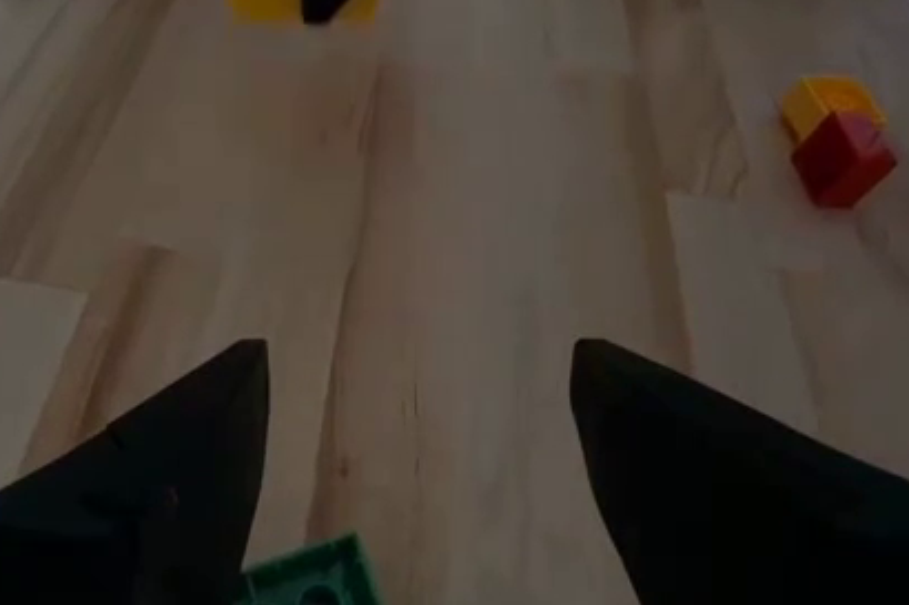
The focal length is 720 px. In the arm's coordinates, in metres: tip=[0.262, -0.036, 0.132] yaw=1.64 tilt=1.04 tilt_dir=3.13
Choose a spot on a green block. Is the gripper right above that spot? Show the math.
Green block: at (309, 601)
Where the gripper would land: (340, 583)
Gap right in the picture ≈ -0.008 m
Gap up in the picture ≈ -0.004 m
Picture right, in the arm's axes = (cos(yaw), sin(yaw)) = (cos(1.64), sin(1.64)) = (-0.069, 0.998)
Picture up, in the arm's axes = (-sin(yaw), cos(yaw)) = (-0.998, -0.069)
Move = gap right * picture right + gap up * picture up = -0.008 * (-0.069, 0.998) + (-0.004) * (-0.998, -0.069) = (0.005, -0.008) m
Goal = tip + move = (0.262, -0.036) + (0.005, -0.008) = (0.267, -0.044) m
Distance to move = sqrt(0.005^2 + (-0.008)^2) = 0.009 m
Lined up (within 0.02 m)? 0.009 < 0.02, so yes
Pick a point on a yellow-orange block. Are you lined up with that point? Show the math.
Yellow-orange block: at (823, 94)
Where the gripper would land: (340, 583)
Gap right in the picture ≈ 0.231 m
Gap up in the picture ≈ 0.230 m
Picture right, in the arm's axes = (cos(yaw), sin(yaw)) = (cos(1.64), sin(1.64)) = (-0.069, 0.998)
Picture up, in the arm's axes = (-sin(yaw), cos(yaw)) = (-0.998, -0.069)
Move = gap right * picture right + gap up * picture up = 0.231 * (-0.069, 0.998) + 0.230 * (-0.998, -0.069) = (-0.245, 0.215) m
Goal = tip + move = (0.262, -0.036) + (-0.245, 0.215) = (0.017, 0.179) m
Distance to move = sqrt((-0.245)^2 + 0.215^2) = 0.326 m
Lined up (within 0.02 m)? 0.326 >= 0.02, so no
